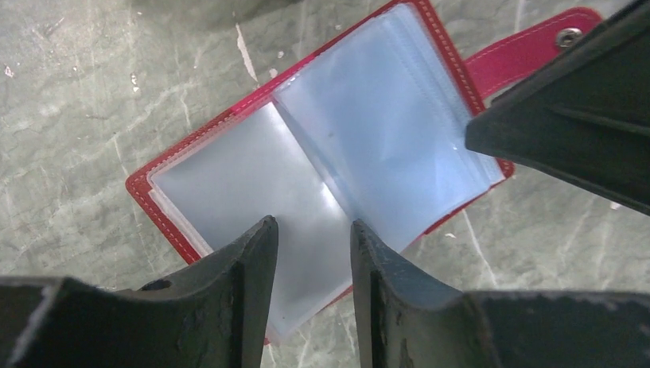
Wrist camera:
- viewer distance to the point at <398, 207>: 16.3 centimeters.
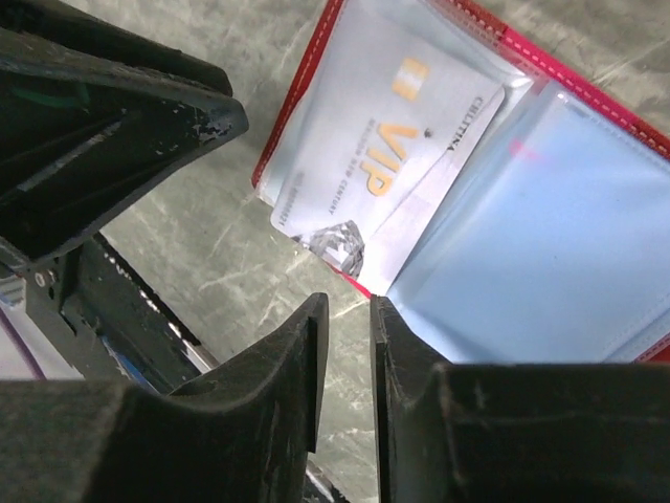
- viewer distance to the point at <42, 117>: 12.2 centimeters.
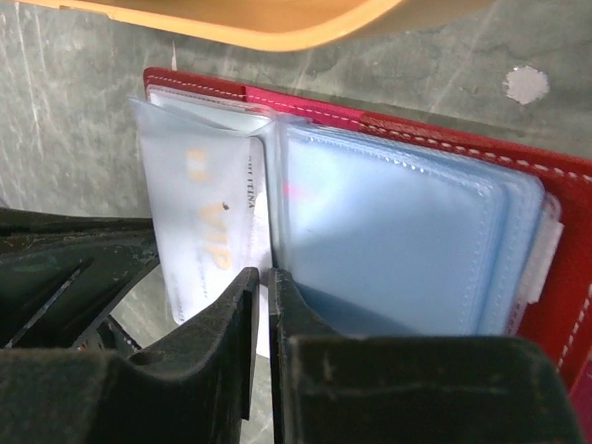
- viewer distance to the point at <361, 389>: 3.1 centimeters.
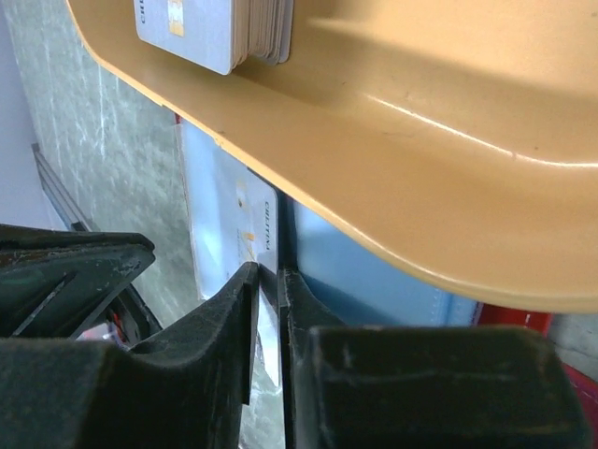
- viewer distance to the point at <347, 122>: 10.0 centimeters.
